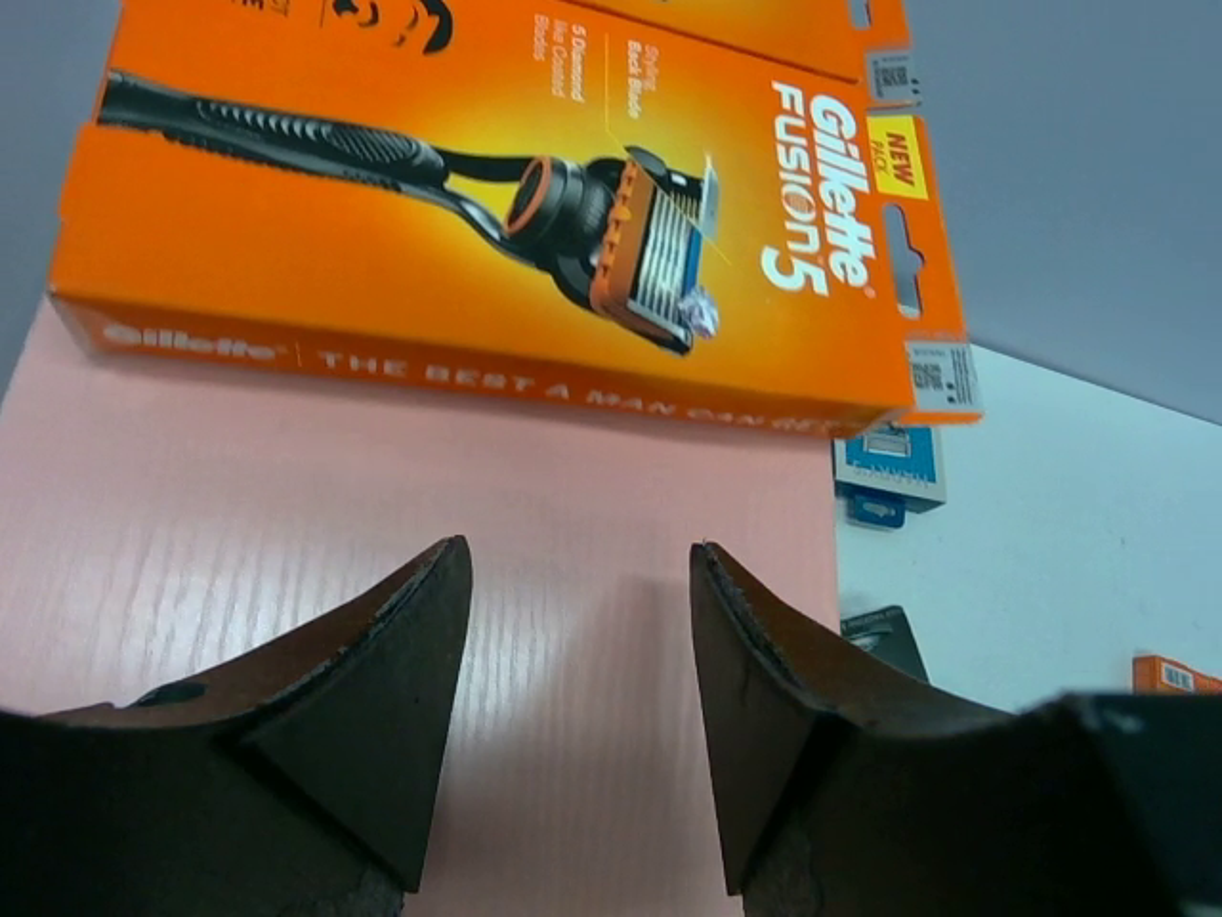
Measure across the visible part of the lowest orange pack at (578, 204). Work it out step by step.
Physical size ≈ 19.5 cm
Endpoints: (78, 144), (946, 249)
Size in the image = sqrt((946 - 78)^2 + (249 - 144)^2) = 874 px
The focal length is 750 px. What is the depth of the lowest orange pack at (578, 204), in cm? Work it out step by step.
Distance = focal length * physical size / size in the image = 750 * 19.5 / 874 = 16.7 cm
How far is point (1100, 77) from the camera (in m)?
0.473
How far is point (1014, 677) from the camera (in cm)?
63.5
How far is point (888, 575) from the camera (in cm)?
62.7
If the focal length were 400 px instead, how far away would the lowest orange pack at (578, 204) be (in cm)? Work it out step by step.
Distance = focal length * physical size / size in the image = 400 * 19.5 / 874 = 8.9 cm
